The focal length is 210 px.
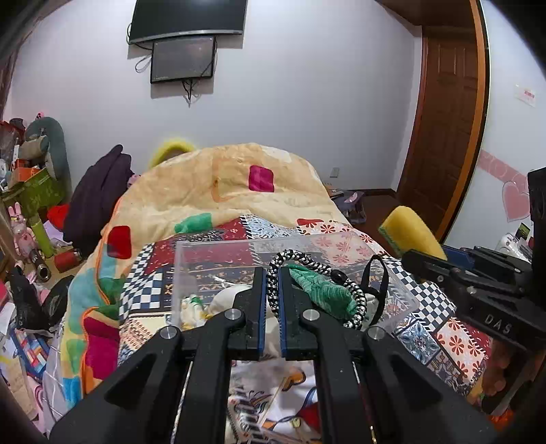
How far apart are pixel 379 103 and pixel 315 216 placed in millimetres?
1620

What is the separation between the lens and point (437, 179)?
4.882ft

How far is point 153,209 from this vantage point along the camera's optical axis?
21.24 inches

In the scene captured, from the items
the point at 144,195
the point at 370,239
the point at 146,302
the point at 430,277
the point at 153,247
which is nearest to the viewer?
the point at 430,277

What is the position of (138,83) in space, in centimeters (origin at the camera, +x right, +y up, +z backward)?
(-86.2, 87.4, -91.4)

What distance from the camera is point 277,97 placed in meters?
1.281

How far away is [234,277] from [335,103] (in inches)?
63.09

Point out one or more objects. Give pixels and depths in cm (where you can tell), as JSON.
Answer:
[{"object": "green cloth", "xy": [319, 285]}, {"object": "black strap", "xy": [375, 273], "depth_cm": 26.0}, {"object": "beige quilt", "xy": [221, 184], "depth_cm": 60.6}, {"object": "patterned bedspread", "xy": [443, 328]}, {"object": "clear plastic bin", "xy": [211, 246]}, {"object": "wooden door", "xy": [443, 119]}]

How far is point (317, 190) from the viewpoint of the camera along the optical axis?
0.737m

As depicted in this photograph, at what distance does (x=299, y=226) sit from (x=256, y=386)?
16.67 inches

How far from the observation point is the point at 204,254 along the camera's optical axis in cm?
26.1

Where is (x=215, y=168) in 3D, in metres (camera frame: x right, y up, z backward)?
(-0.177, 0.159, -0.613)

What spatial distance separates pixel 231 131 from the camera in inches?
52.13

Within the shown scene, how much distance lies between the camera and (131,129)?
1.067m

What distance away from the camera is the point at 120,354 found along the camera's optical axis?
0.161 meters

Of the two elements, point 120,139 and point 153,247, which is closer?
point 153,247

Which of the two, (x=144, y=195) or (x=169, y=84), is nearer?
(x=144, y=195)

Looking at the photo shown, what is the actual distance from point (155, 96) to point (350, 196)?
4.953 feet
